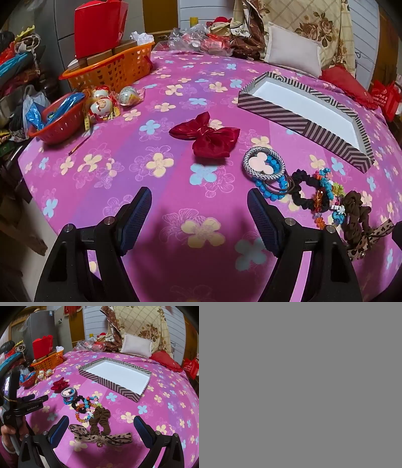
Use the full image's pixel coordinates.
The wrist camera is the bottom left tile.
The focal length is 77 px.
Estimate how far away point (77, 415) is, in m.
0.22
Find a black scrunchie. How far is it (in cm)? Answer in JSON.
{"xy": [77, 404], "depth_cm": 25.2}
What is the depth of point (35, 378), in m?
0.38
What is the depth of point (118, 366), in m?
0.45
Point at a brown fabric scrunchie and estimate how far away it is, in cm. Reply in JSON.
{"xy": [101, 418], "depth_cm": 18.2}
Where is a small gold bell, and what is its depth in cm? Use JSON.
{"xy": [99, 444], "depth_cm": 15.0}
